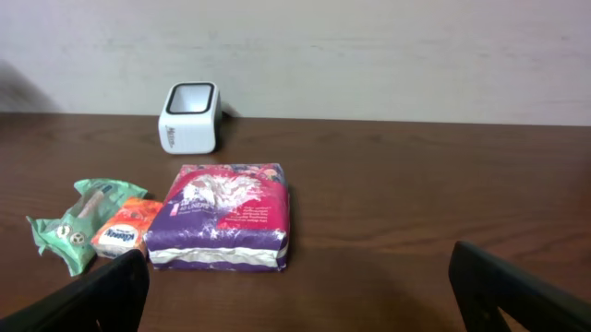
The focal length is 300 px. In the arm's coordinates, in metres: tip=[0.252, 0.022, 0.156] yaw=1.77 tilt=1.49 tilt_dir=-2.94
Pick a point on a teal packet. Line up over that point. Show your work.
Teal packet: at (65, 234)
Going straight down, the gripper lands: below the picture
Offset right in the picture ≈ -0.224 m
Offset up in the picture ≈ 0.151 m
Picture right, in the arm's axes = (cos(yaw), sin(yaw)) = (cos(1.77), sin(1.77)) = (-0.198, 0.980)
Picture up, in the arm's axes = (-sin(yaw), cos(yaw)) = (-0.980, -0.198)
Move = offset right × picture right + offset up × picture up = -0.224 × (-0.198, 0.980) + 0.151 × (-0.980, -0.198) = (-0.104, -0.249) m
New position = tip + move = (0.252, 0.022) + (-0.104, -0.249) = (0.148, -0.227) m
Distance to move = √((-0.104)² + (-0.249)²) = 0.270 m
Already lined up (within 0.02 m)? 0.270 ≥ 0.02, so no
